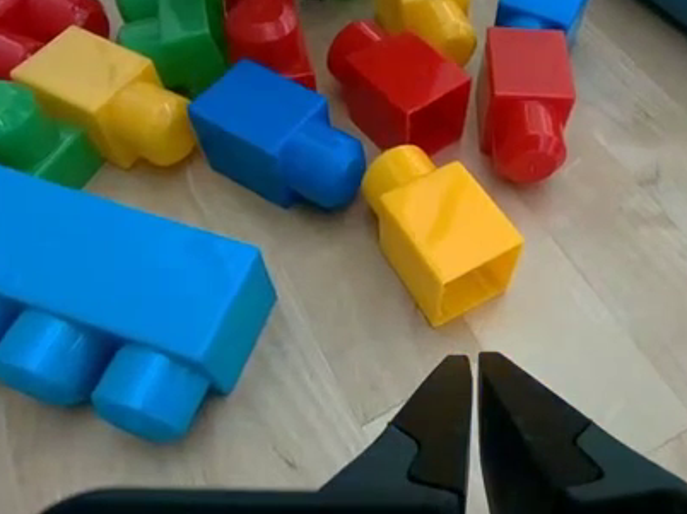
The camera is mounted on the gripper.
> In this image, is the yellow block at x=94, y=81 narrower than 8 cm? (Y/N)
Y
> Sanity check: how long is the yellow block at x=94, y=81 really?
It comes to about 6.2 cm.
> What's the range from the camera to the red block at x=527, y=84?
20.3 cm.
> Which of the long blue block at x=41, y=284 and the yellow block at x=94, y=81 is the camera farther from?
The more distant is the yellow block.
